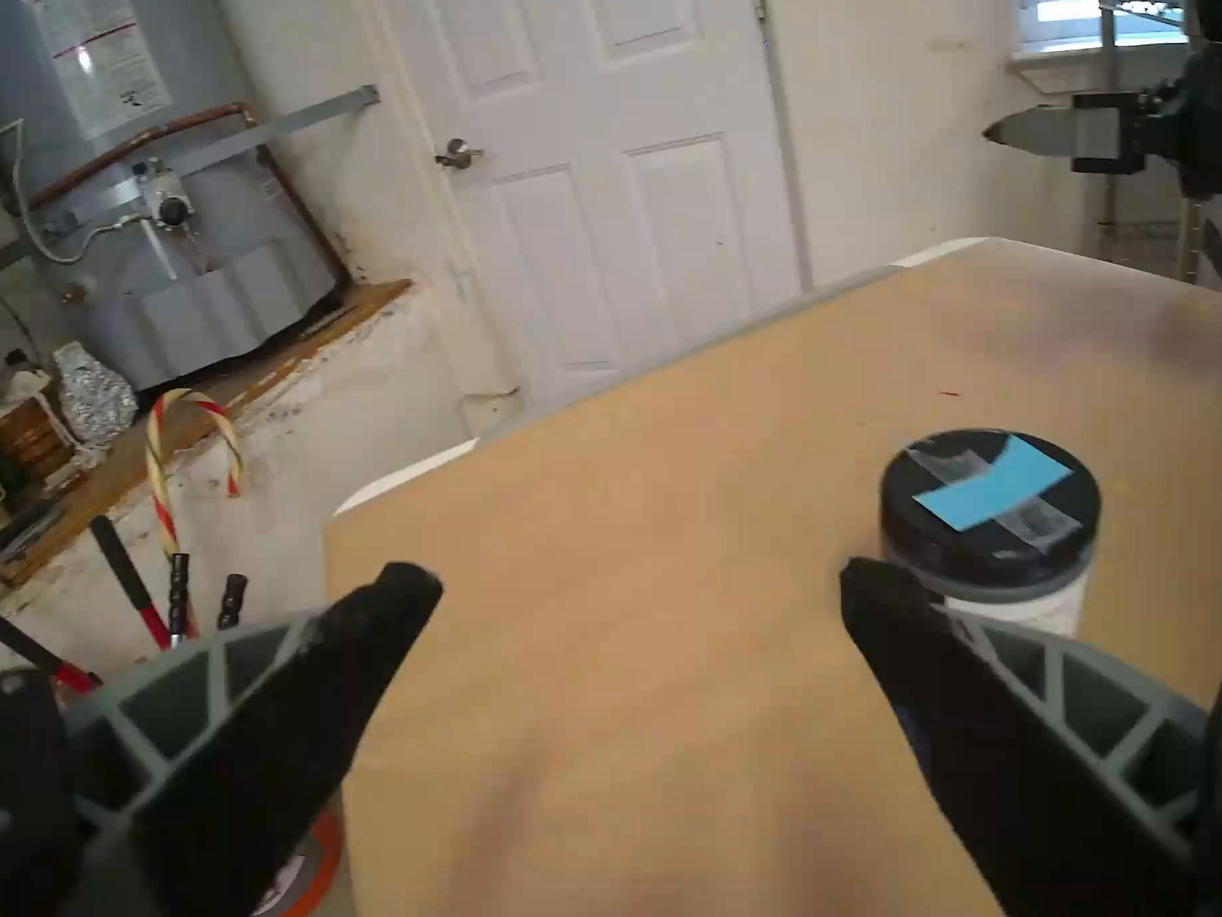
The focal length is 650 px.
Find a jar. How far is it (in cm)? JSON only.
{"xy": [989, 533], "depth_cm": 19.6}
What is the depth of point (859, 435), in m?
0.387
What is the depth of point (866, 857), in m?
0.194
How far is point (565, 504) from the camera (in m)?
0.392
